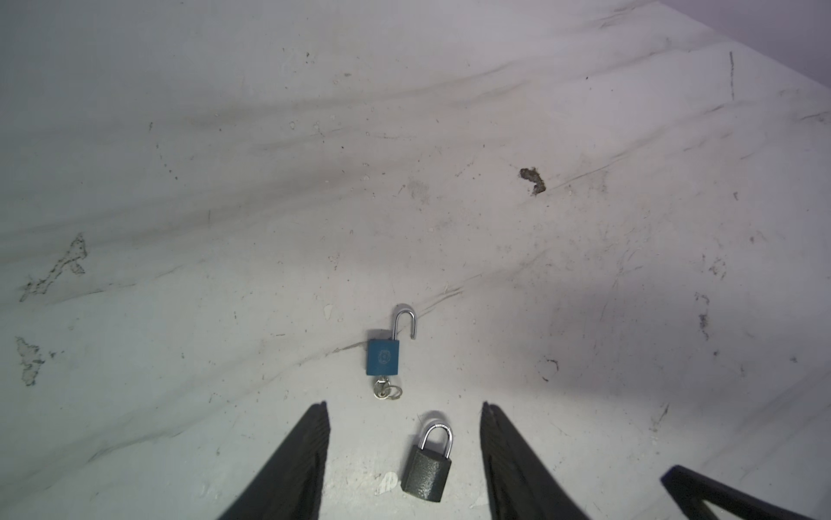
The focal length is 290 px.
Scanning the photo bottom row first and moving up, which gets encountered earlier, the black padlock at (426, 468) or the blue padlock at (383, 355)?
the black padlock

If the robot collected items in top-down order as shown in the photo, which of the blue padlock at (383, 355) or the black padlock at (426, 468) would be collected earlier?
the blue padlock

